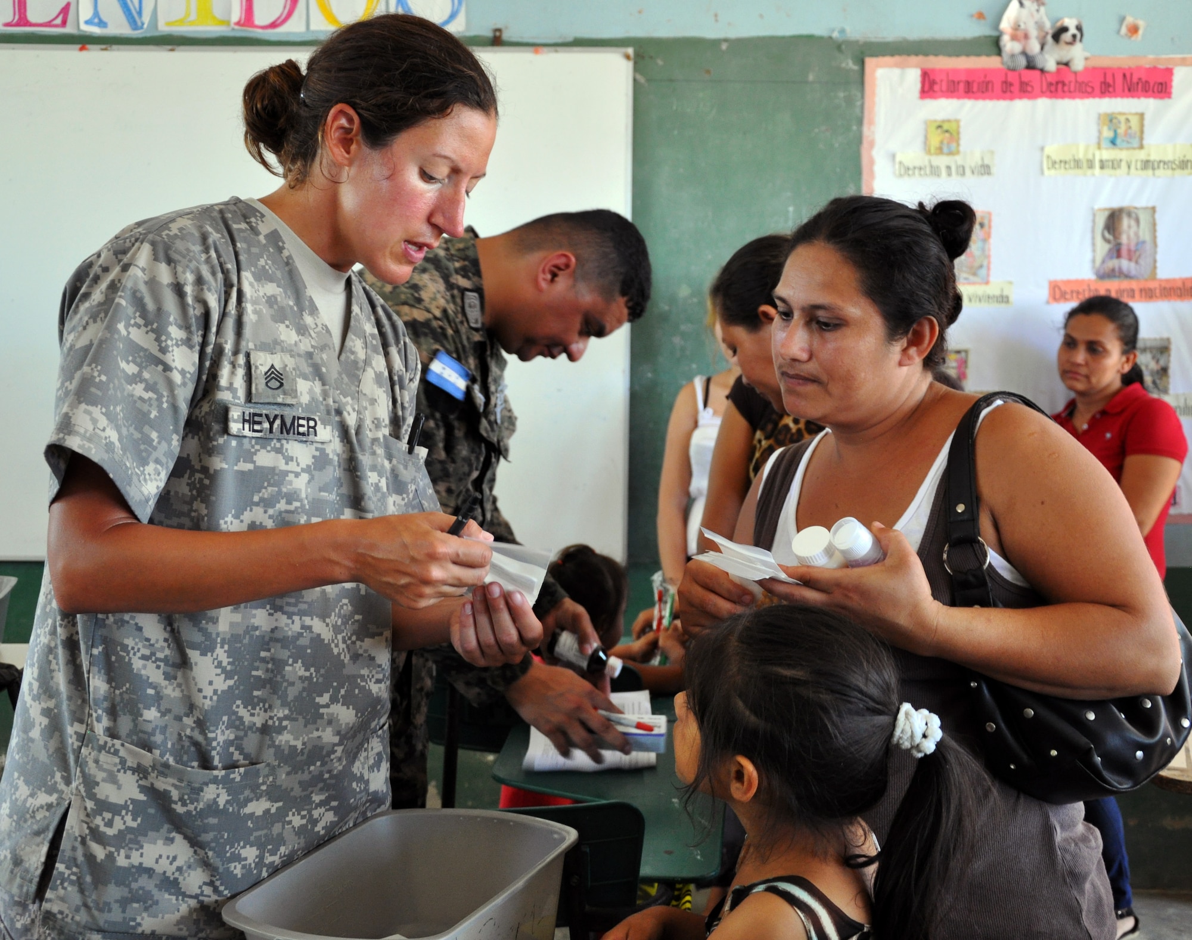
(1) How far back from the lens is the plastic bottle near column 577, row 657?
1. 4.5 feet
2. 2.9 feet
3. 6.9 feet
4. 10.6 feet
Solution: 3
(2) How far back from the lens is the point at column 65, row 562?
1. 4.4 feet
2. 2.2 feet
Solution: 1
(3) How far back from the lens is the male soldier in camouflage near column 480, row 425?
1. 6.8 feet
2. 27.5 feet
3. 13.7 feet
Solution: 1
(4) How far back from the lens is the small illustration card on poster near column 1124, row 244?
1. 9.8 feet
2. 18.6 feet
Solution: 1
